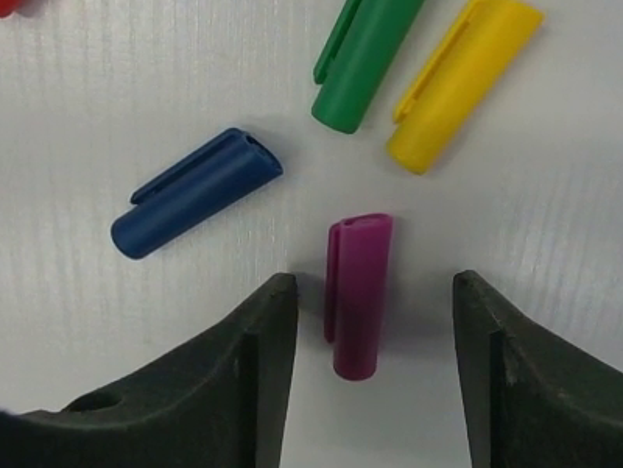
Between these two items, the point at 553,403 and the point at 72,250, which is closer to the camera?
the point at 553,403

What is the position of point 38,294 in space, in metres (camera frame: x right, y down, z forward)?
(-0.068, 0.015, 0.161)

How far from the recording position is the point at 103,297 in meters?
0.159

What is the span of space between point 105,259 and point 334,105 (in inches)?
2.74

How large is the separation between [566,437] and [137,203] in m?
0.114

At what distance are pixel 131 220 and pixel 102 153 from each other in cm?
1.8

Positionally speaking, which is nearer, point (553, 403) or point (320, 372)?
point (553, 403)

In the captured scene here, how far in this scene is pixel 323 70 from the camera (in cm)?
13.0

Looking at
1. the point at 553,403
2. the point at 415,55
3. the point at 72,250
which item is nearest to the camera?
the point at 553,403

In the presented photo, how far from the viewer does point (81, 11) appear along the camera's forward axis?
13.5 cm

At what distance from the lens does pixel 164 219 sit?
5.56 inches

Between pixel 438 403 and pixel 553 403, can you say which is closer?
pixel 553 403

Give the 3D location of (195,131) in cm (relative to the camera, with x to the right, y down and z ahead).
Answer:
(-2.6, -2.3, 14.2)

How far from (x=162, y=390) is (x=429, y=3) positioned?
0.305 feet

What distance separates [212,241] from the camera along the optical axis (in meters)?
0.151

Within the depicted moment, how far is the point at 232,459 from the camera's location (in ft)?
0.284

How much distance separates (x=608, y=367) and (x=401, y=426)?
0.088 meters

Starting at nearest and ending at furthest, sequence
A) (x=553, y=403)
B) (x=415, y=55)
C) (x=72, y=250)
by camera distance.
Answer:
1. (x=553, y=403)
2. (x=415, y=55)
3. (x=72, y=250)

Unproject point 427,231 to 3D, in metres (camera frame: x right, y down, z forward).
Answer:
(0.028, -0.001, 0.144)

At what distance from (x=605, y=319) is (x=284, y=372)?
8.1 centimetres

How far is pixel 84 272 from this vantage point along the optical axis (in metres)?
0.157

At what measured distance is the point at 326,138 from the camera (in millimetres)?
139

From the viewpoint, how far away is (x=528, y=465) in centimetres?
7.2
